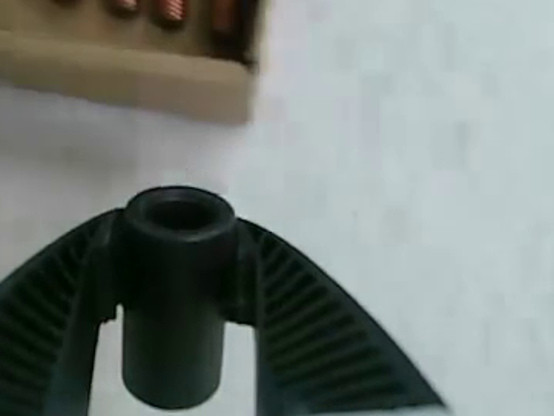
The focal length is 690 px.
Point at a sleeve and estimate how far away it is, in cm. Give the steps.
Position in the image: (175, 292)
Edge pixels: (151, 405), (192, 188)
Size in the image = √((192 − 151)² + (405 − 188)²) = 221 px
Actual size ≈ 4.0 cm
Depth = focal length × actual size / size in the image = 690 × 4.0 / 221 = 12.5 cm
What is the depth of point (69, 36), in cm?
19.9
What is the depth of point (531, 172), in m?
0.186
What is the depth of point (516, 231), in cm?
18.3
